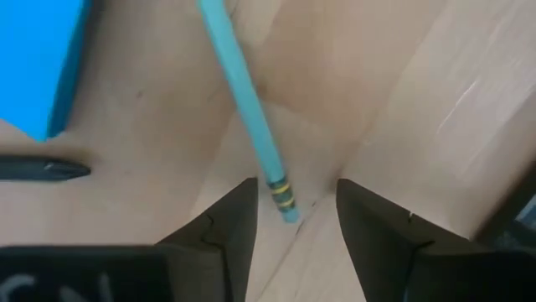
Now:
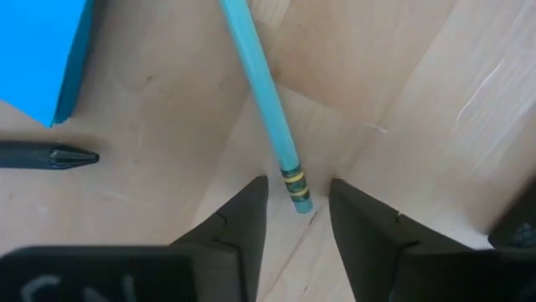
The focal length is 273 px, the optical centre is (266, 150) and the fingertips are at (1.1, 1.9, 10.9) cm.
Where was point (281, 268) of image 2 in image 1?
[271, 276]
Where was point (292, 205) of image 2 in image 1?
[279, 215]
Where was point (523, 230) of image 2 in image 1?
[503, 238]
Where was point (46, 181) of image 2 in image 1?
[43, 191]
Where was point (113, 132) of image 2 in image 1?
[104, 144]
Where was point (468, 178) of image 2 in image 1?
[448, 188]
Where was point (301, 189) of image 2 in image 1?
[287, 199]
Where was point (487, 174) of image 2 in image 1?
[469, 183]
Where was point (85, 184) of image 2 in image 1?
[79, 193]
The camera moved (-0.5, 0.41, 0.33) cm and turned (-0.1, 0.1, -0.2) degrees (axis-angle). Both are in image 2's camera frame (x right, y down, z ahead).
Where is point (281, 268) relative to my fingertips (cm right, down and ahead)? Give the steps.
Match in image 1: (271, 276)
Lens distortion: small
With the camera's turn undone = (271, 276) rotated by (0.1, -0.1, 0.2) degrees = (270, 275)
Disparity in x = 270 − 281 = -11 px
Pixels from centre = 270 − 266 = 4 px
Depth = (focal length × move right − pixels from centre × move ahead) / disparity = (273 × (-0.5) − 4 × 0.33) / (-11) = (-136.5 − 1.32) / (-11) = -137.82 / (-11) = 12.5 cm
Right of the camera = (x − centre x) × depth / focal length = (281 − 266) × 12.5 / 273 = 0.7 cm
Down from the camera = (y − centre y) × depth / focal length = (268 − 150) × 12.5 / 273 = 5.4 cm
From the fingertips = (right, down, depth) − fingertips = (0.7, 5.4, 12.5) − (1.1, 1.9, 10.9) = (-0.4, 3.5, 1.6) cm
Between the fingers? no
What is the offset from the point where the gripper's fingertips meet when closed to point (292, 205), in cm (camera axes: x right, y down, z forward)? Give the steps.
Match in image 1: (279, 215)
Lens distortion: small
With the camera's turn undone = (279, 215) rotated by (0.1, -0.1, 0.2) degrees = (278, 215)
Disparity in x = 278 − 292 = -14 px
Pixels from centre = 278 − 266 = 12 px
Depth = (focal length × move right − pixels from centre × move ahead) / disparity = (273 × (-0.5) − 12 × 0.33) / (-14) = (-136.5 − 3.96) / (-14) = -140.46 / (-14) = 10.0 cm
Right of the camera = (x − centre x) × depth / focal length = (292 − 266) × 10.0 / 273 = 1.0 cm
Down from the camera = (y − centre y) × depth / focal length = (205 − 150) × 10.0 / 273 = 2.0 cm
From the fingertips = (right, down, depth) − fingertips = (1.0, 2.0, 10.0) − (1.1, 1.9, 10.9) = (-0.1, 0.1, -0.9) cm
Between the fingers? yes
